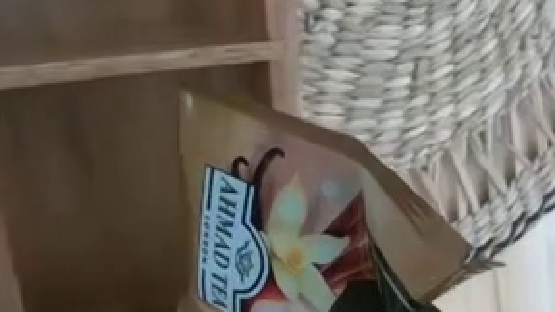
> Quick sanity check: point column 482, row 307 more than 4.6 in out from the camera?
yes
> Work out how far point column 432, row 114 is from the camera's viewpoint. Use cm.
It's roughly 24.2 cm from the lens.
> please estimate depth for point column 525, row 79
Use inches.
About 10.3 in.
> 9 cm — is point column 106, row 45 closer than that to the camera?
no
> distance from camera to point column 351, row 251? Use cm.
Somewhere near 10.6 cm.
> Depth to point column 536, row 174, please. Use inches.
Approximately 10.9 in.
